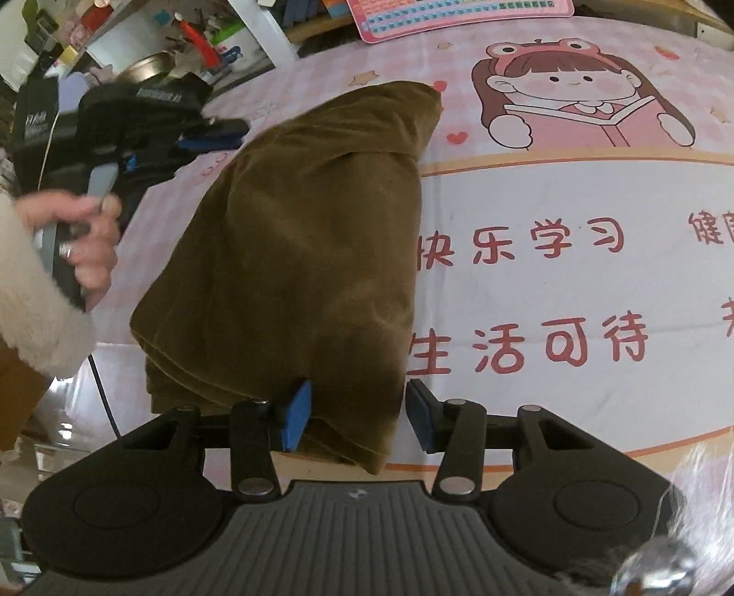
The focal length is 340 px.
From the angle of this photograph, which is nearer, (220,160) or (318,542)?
(318,542)

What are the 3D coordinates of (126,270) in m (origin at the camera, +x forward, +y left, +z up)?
(0.437, 0.348, 0.053)

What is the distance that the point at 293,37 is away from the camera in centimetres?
45.8

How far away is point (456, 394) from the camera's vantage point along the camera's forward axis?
179 mm

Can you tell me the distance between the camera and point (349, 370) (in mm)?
142

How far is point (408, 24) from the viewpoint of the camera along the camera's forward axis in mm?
359

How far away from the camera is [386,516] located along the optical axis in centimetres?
4.7

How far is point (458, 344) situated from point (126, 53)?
1.010 meters

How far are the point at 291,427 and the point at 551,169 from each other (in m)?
0.258

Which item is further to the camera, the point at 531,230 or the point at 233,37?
the point at 233,37

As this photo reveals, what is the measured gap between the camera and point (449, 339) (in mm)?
196

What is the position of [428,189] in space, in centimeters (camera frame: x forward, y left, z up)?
(26.1, -6.0, 9.4)

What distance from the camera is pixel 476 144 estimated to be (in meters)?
0.265

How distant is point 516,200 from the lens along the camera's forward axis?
22.2cm

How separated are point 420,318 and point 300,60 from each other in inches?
22.36

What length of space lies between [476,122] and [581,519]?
1.084ft

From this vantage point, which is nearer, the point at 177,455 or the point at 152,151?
the point at 177,455

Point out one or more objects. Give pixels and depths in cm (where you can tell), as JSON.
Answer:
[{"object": "printed tablecloth", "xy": [573, 284], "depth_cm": 17.8}, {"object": "folded olive-brown garment", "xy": [298, 239]}]
